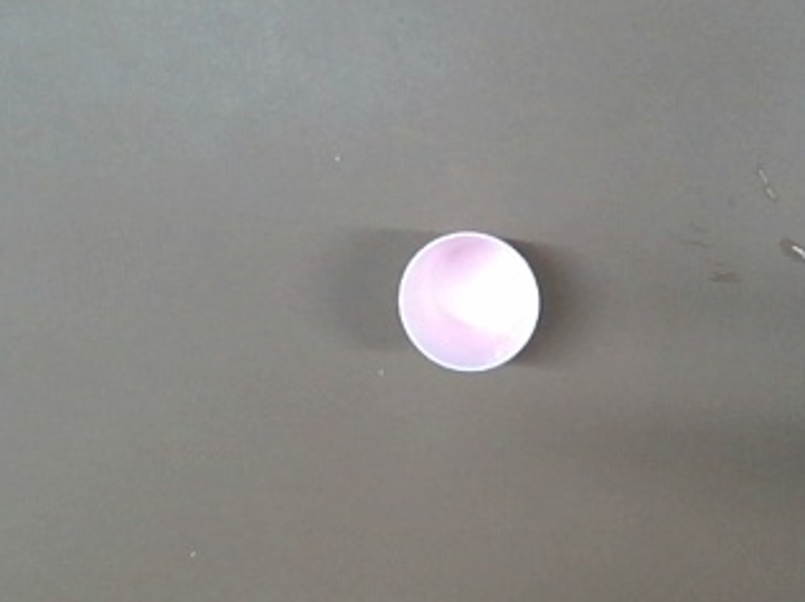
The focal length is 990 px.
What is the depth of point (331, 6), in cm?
59.9
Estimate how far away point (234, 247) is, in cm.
63.2
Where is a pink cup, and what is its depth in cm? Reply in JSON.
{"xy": [465, 301], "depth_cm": 62.4}
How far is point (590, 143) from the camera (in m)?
0.60
